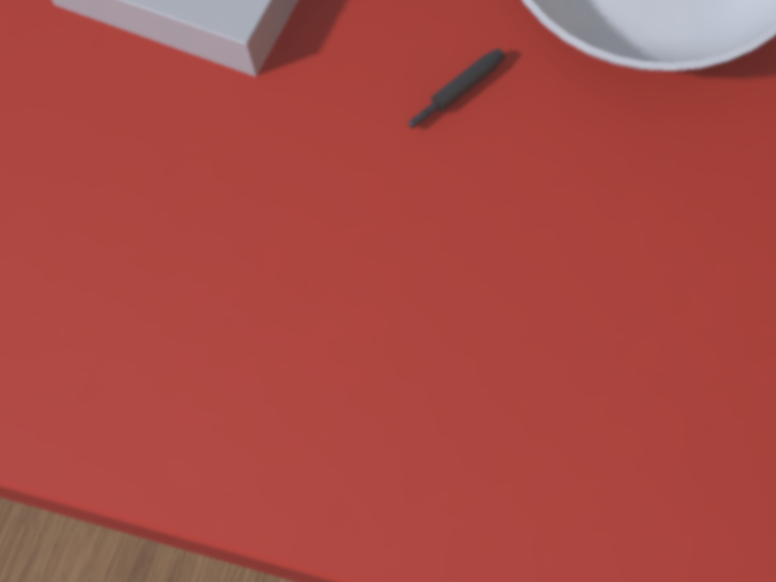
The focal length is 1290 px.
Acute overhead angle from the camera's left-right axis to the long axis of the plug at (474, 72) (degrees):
41°
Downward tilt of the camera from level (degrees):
67°
